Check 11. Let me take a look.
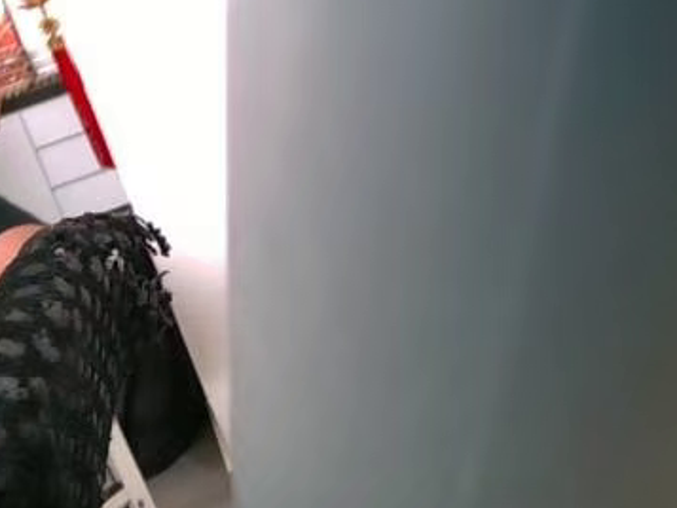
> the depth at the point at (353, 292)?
approx. 1.6 inches
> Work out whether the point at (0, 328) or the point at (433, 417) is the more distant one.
the point at (0, 328)
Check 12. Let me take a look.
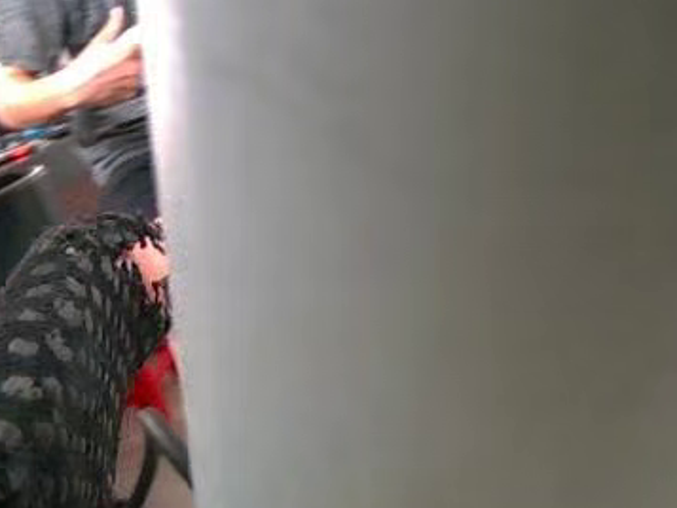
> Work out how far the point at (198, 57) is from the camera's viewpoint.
approx. 1.8 inches
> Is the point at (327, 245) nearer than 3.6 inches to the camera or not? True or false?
true
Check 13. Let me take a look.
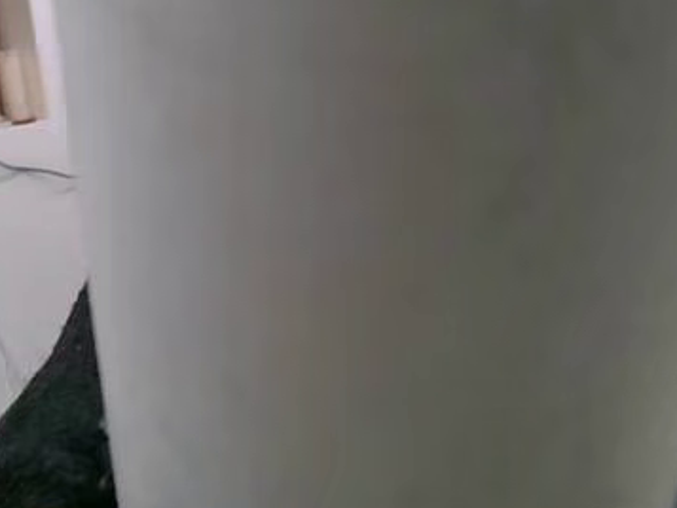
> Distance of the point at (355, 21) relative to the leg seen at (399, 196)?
approx. 0.4 inches
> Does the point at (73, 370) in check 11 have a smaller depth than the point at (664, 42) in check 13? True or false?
false
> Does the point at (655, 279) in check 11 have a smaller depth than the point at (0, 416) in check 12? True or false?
true
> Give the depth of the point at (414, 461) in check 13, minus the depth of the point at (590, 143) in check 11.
0.8 inches
